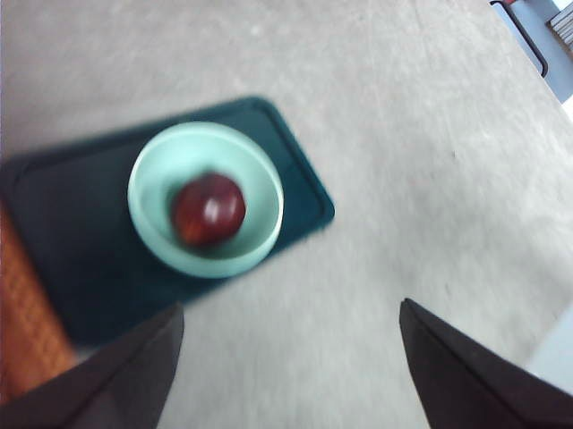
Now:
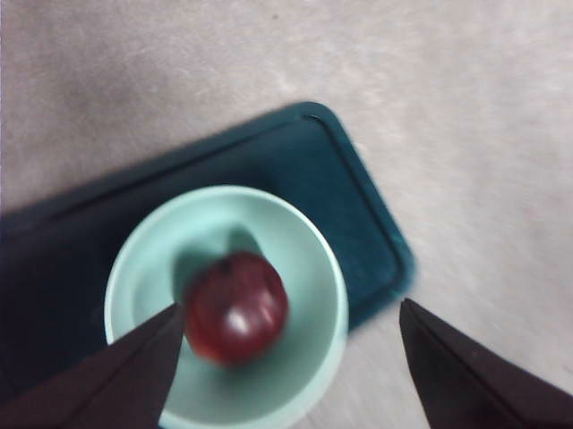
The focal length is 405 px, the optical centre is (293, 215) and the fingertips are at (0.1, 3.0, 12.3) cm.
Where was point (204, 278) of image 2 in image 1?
[189, 186]
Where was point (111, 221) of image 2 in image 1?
[120, 157]
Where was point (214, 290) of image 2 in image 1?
[198, 189]
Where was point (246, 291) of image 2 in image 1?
[219, 191]
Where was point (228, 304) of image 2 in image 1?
[209, 196]
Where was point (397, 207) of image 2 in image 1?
[320, 170]
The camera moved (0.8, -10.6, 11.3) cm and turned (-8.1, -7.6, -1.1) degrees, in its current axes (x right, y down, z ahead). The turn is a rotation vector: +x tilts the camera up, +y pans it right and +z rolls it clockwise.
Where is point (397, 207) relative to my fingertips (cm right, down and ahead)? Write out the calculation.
Same point in image 1: (320, 170)
Lens distortion: small
With the camera's turn undone = (320, 170) rotated by (8.1, 7.6, 1.1) degrees = (378, 110)
Disparity in y = 110 - 207 = -97 px
Pixels from centre = 110 - 215 = -105 px
Depth = (focal length × move down - pixels from centre × move ahead) / disparity = (405 × (-10.6) - (-105) × 11.3) / (-97) = (-4293 - (-1186.5)) / (-97) = -3106.5 / (-97) = 32.0 cm
Right of the camera = (x - centre x) × depth / focal length = (397 - 293) × 32.0 / 405 = 8.2 cm
Down from the camera = (y - centre y) × depth / focal length = (207 - 215) × 32.0 / 405 = -0.6 cm
Offset = (right, down, depth) - fingertips = (8.2, -0.6, 32.0) - (0.1, 3.0, 12.3) = (8.1, -3.6, 19.7) cm
Between the fingers? no
